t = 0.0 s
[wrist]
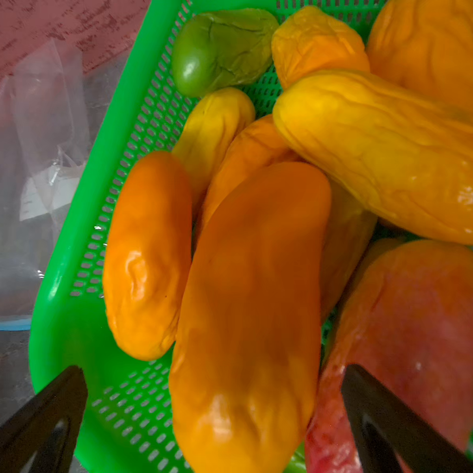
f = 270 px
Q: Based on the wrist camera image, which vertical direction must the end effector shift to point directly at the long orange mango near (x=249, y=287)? up
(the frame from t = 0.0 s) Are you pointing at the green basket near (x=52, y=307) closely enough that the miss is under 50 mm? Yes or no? no
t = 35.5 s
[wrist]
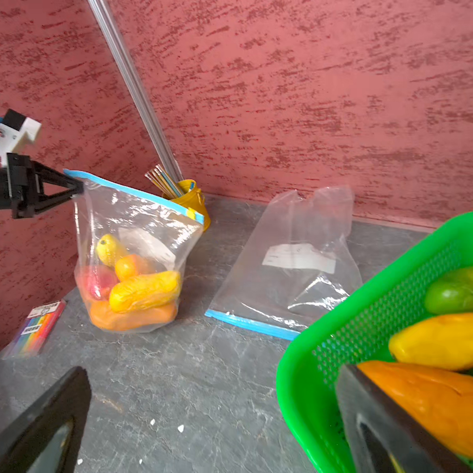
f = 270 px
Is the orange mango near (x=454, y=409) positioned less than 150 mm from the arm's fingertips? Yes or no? no
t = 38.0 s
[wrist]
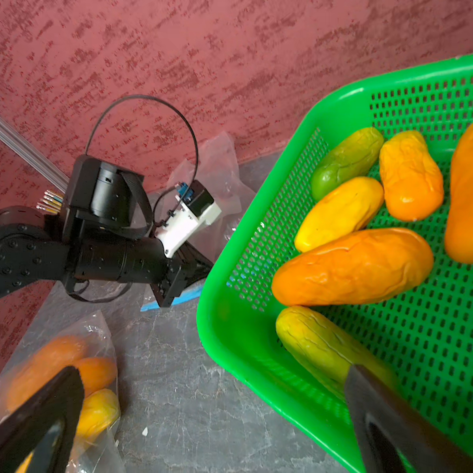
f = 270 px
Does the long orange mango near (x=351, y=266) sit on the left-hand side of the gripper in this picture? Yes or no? no
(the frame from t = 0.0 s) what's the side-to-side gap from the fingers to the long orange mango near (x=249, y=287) right 16 mm
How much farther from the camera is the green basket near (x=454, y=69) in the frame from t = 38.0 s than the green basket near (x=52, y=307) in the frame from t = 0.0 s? 90 mm
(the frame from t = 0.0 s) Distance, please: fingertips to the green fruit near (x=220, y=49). 203 mm
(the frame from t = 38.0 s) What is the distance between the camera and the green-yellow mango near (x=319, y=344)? 236 mm
